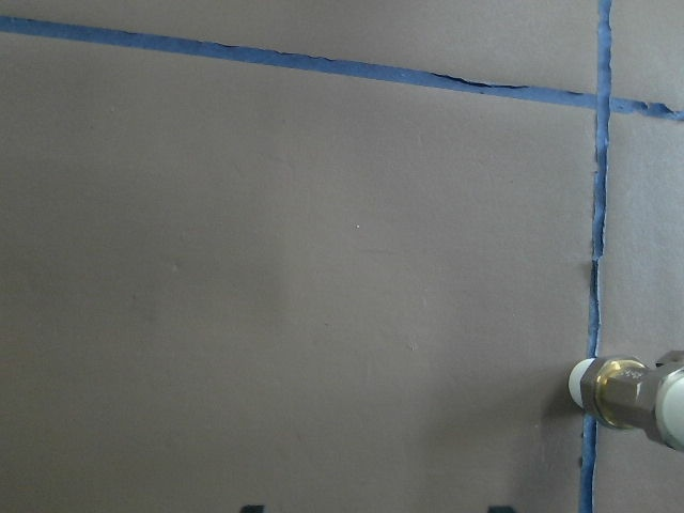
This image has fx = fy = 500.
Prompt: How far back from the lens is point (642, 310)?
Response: approximately 317 mm

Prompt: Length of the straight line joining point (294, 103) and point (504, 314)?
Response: approximately 185 mm

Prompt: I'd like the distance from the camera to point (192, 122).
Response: approximately 301 mm

